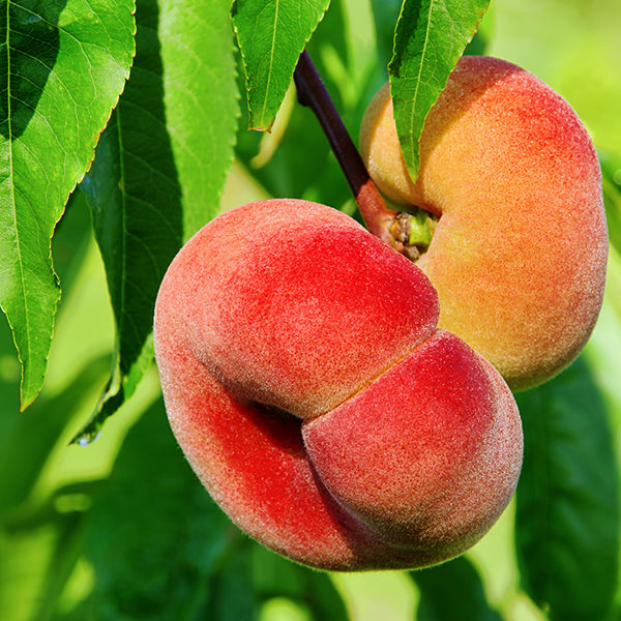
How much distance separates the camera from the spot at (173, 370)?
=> about 23.1 cm
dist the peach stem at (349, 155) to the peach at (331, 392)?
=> about 5.7 cm
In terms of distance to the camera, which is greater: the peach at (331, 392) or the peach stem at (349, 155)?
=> the peach stem
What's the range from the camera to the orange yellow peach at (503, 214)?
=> about 22.6 cm
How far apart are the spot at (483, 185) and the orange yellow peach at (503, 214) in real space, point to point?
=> about 0.6 cm
